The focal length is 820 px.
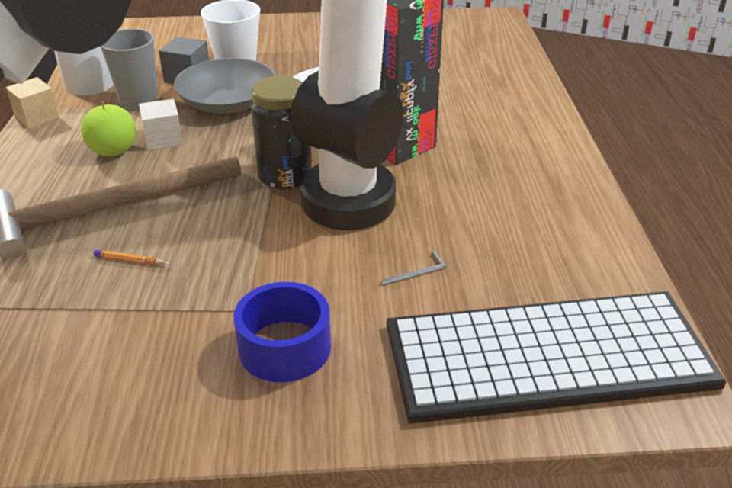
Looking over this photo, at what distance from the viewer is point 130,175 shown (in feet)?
3.50

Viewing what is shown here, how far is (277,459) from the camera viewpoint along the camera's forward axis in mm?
713

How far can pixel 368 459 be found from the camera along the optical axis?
712 mm

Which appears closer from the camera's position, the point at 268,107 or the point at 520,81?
the point at 268,107

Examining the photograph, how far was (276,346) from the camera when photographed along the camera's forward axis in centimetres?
75.4

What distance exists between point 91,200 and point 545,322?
0.55 m

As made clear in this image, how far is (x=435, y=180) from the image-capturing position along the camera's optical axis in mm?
1059

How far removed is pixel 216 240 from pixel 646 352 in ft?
1.60

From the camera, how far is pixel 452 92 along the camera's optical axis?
1250 mm

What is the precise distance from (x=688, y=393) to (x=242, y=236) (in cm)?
51.0

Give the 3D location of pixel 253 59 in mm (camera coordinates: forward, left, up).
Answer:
(1319, 181, 297)

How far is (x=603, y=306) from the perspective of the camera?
84.1 cm

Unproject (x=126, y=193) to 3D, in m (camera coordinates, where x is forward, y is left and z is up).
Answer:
(1.001, 0.293, 0.062)

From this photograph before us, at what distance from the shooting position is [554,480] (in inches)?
67.33

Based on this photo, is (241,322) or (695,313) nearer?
(241,322)

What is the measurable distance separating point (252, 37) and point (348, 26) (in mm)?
473

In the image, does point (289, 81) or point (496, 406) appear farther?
point (289, 81)
